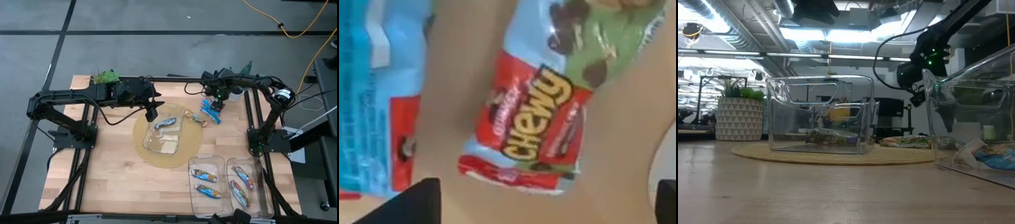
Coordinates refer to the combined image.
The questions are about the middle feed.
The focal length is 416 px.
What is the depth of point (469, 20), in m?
0.129
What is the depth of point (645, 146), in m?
0.169
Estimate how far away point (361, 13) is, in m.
0.100
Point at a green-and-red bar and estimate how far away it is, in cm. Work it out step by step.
Position in the image: (587, 46)
Edge pixels: (518, 2), (634, 60)
Apparent size = √((634 − 518)² + (60 − 2)²) = 130 px
Real size ≈ 3.8 cm
Depth = focal length × real size / apparent size = 416 × 3.8 / 130 = 12.2 cm
